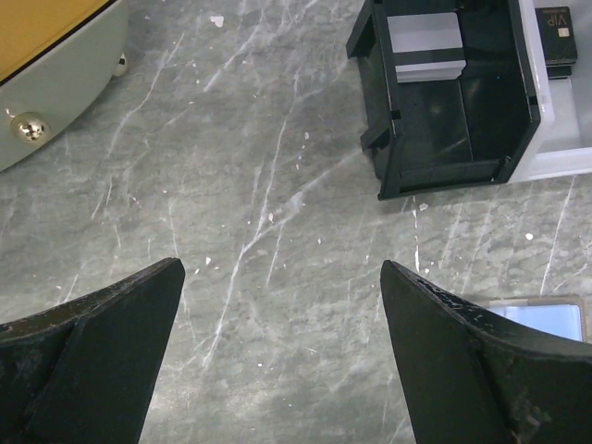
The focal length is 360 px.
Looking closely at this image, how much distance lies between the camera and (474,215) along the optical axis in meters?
0.348

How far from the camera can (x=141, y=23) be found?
12.89 inches

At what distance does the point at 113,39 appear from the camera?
0.825 feet

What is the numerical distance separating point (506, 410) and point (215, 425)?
0.976 feet

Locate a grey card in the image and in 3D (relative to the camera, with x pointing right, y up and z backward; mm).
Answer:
(423,46), at (119, 165, -334)

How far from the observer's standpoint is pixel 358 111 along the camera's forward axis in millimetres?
343

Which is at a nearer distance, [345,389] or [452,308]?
[452,308]

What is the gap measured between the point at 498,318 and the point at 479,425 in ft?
0.086

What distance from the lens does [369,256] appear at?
33.4 cm

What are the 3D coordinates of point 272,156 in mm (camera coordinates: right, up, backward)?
(-21, 62, -332)

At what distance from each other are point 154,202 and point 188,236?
0.139ft

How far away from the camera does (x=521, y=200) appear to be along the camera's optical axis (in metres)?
0.354

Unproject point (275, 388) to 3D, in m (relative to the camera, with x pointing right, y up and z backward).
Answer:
(-0.018, -0.144, -0.317)

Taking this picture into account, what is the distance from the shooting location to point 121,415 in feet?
0.348

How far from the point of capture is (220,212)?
323 millimetres

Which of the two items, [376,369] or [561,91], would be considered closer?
[376,369]

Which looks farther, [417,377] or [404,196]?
[404,196]

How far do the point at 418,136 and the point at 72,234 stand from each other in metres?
0.326
